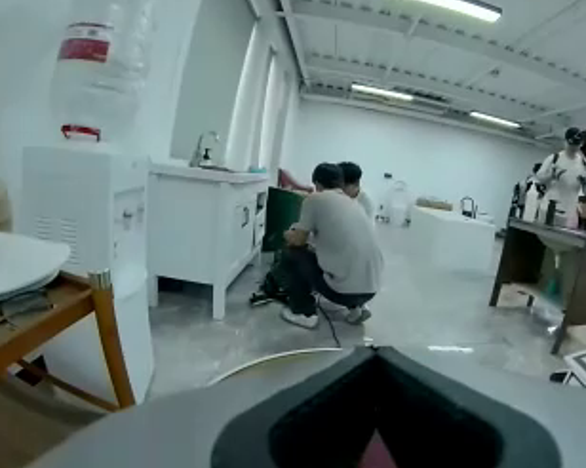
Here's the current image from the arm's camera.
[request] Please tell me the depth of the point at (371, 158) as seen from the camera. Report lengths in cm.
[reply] About 455.0 cm
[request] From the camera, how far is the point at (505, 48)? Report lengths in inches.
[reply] About 105.1 in
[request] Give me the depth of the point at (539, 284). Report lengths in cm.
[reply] About 185.6 cm
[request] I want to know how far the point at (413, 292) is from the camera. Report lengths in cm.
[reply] About 233.0 cm
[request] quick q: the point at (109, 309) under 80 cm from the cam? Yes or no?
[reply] Yes
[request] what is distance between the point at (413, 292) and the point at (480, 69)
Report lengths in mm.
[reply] About 3740 mm
